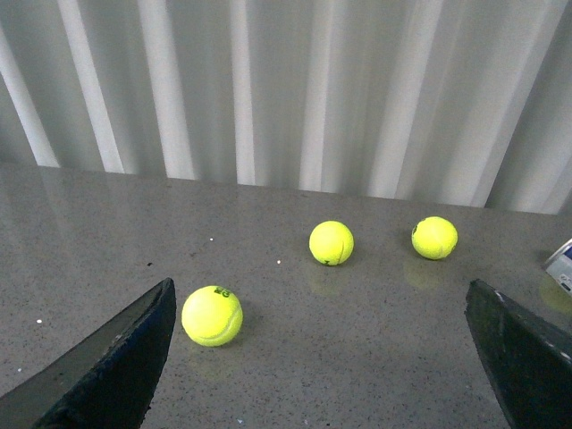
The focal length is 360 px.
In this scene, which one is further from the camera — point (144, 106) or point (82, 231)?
point (144, 106)

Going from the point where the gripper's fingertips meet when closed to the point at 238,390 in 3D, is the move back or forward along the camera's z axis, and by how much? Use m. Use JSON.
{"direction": "forward", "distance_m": 0.260}

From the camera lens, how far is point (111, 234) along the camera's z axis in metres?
0.577

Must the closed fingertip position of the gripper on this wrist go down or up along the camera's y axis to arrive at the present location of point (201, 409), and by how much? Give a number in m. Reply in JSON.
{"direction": "down", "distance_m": 0.162}

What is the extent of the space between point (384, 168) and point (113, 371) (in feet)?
2.257

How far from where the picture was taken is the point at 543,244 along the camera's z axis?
631mm

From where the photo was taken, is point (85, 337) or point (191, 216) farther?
point (191, 216)

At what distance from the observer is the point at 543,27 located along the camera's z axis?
546mm

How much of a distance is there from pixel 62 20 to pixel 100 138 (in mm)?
216

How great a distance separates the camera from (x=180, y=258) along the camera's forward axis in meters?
0.535

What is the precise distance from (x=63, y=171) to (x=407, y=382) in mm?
776

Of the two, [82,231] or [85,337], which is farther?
[82,231]

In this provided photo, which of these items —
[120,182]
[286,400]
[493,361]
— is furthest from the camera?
[120,182]

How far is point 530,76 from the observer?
59.1 cm

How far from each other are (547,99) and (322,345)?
1.947ft

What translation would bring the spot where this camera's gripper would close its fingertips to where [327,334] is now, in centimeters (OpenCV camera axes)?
(4.2, 11.7, 32.7)

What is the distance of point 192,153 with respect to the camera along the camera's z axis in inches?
28.81

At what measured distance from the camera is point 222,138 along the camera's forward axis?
0.726m

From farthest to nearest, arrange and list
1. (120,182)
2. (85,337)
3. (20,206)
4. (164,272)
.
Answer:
1. (120,182)
2. (20,206)
3. (164,272)
4. (85,337)

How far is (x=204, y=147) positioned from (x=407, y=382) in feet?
1.868

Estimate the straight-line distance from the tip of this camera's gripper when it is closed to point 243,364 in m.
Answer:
0.320

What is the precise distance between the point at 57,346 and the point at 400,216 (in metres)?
0.577

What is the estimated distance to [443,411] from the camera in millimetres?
354

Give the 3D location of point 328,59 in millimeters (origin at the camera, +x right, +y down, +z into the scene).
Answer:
(73, -272, 603)

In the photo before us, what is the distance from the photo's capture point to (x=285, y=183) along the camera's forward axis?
765 millimetres

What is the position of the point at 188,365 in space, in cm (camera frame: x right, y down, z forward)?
(-10.5, 15.6, 38.2)

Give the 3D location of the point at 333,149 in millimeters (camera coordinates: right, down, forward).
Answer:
(94, -137, 697)
